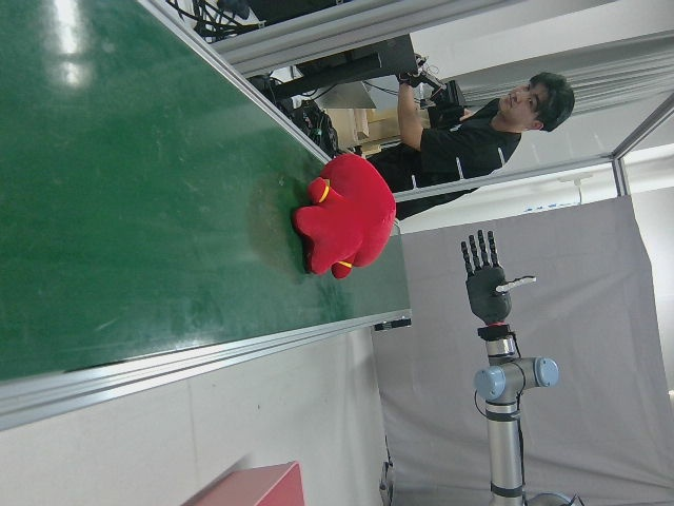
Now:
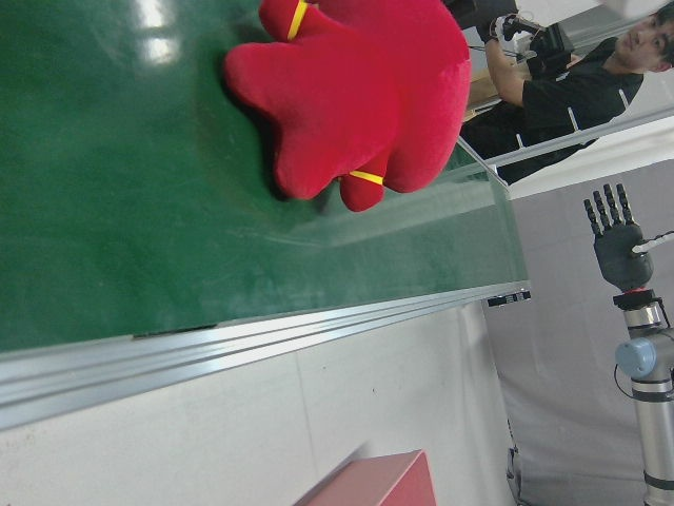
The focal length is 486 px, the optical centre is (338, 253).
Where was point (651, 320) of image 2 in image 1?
[506, 351]
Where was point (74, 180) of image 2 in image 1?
[33, 258]
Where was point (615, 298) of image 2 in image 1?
[479, 330]
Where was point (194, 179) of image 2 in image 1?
[118, 248]
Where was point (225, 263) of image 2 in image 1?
[138, 312]
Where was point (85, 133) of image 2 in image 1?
[43, 221]
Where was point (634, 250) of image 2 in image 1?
[497, 289]
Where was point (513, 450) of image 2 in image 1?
[388, 464]
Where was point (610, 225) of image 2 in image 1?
[480, 265]
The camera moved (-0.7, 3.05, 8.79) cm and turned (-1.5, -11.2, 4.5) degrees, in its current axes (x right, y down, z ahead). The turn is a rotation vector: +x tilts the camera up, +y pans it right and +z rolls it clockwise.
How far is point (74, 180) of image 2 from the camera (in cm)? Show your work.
Match in image 1: (33, 258)
Lens distortion: small
With the camera's turn undone = (33, 258) rotated by (1.5, 11.2, -4.5) degrees = (153, 264)
Shift in y = 264 - 180 = 84 px
Pixels from centre = 264 - 253 = 11 px
Depth = (focal length * move down - pixels from centre * move ahead) / shift = (486 * 3.05 - 11 * 8.79) / 84 = (1482.3 - 96.69) / 84 = 1385.61 / 84 = 16.5 cm
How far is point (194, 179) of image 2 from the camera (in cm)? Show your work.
Match in image 1: (118, 248)
Lens distortion: small
With the camera's turn undone = (118, 248) rotated by (1.5, 11.2, -4.5) degrees = (224, 249)
Shift in y = 249 - 179 = 70 px
Pixels from centre = 249 - 253 = -4 px
Depth = (focal length * move down - pixels from centre * move ahead) / shift = (486 * 3.05 - (-4) * 8.79) / 70 = (1482.3 - (-35.16)) / 70 = 1517.46 / 70 = 21.7 cm
